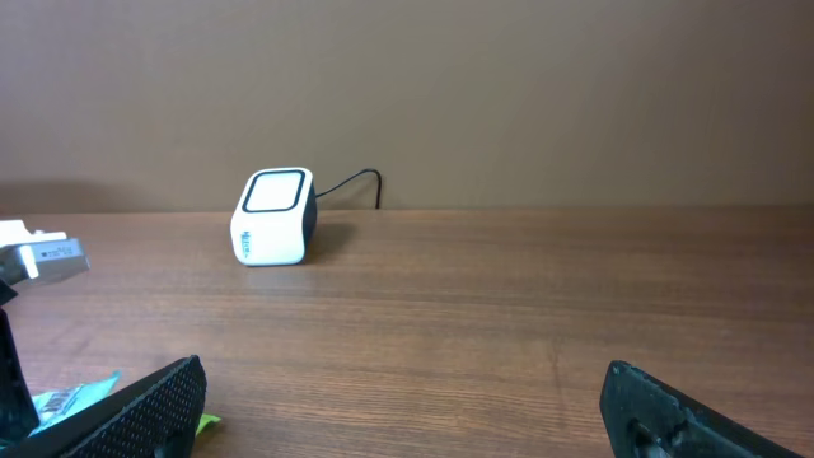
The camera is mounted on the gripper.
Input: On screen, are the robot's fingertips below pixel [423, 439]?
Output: no
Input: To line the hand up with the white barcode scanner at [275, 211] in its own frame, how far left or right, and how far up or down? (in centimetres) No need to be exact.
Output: left: 16 centimetres / down: 12 centimetres
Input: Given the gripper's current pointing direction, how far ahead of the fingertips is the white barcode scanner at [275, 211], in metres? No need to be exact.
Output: 0.39 metres
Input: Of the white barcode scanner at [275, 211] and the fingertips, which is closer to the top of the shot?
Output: the white barcode scanner at [275, 211]
